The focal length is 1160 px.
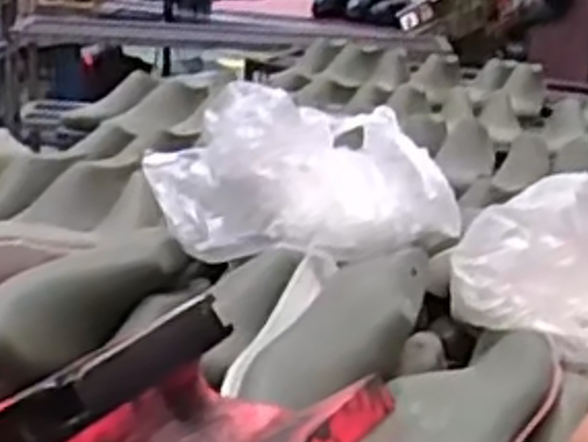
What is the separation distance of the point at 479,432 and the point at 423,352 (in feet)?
0.542

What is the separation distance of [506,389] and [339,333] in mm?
132

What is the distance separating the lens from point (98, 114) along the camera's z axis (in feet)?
6.566

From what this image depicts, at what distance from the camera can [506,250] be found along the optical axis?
0.980 m

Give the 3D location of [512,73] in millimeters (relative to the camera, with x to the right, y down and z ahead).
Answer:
(445, -299, 2421)

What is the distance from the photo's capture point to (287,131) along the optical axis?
1009 mm

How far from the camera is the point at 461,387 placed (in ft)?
2.852

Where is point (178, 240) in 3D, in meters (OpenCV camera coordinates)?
(-0.105, 0.018, 1.042)

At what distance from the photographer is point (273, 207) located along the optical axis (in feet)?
3.318

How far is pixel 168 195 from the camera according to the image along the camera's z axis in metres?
1.060

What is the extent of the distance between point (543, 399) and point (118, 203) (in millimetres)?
648

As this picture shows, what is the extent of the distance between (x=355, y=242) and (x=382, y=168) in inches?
3.52

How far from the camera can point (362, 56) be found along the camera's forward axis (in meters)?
2.534

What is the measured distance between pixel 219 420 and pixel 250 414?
0.021 meters

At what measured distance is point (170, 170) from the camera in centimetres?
106.1

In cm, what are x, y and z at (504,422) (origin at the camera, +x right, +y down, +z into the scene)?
(15.3, 14.7, 84.8)

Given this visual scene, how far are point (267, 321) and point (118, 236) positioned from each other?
0.476m

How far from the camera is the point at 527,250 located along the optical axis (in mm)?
977
